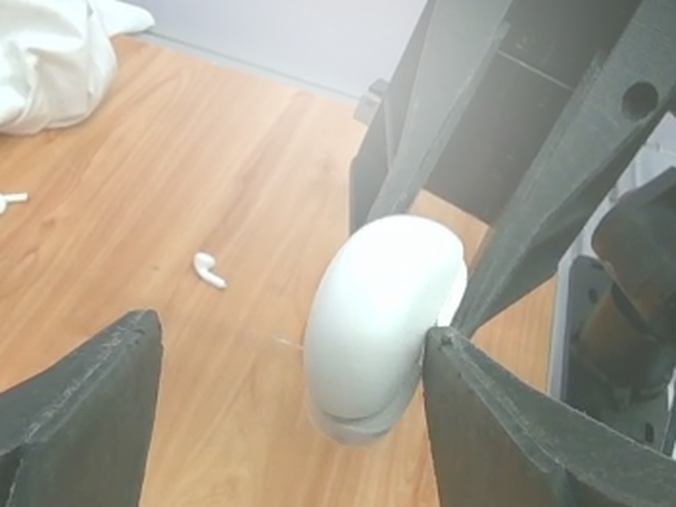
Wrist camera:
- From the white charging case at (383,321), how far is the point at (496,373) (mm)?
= 34
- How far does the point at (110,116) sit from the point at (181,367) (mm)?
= 269
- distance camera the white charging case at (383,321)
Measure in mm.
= 144
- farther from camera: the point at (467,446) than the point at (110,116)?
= no
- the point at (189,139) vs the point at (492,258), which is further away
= point at (189,139)
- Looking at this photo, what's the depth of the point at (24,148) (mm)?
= 582
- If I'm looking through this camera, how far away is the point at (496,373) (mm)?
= 114
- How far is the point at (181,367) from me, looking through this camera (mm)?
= 471
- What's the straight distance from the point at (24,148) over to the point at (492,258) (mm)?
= 506
